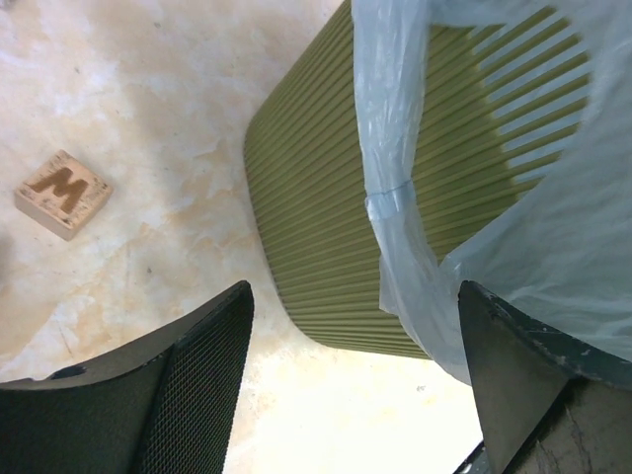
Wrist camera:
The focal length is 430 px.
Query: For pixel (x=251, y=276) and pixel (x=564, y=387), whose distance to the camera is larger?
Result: pixel (x=251, y=276)
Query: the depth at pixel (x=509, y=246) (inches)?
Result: ~5.0 in
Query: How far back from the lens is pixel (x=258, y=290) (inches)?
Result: ~11.5 in
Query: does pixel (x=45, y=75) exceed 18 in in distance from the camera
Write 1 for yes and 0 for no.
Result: 0
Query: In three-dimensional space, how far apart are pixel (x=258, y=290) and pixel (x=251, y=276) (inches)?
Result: ~0.4 in
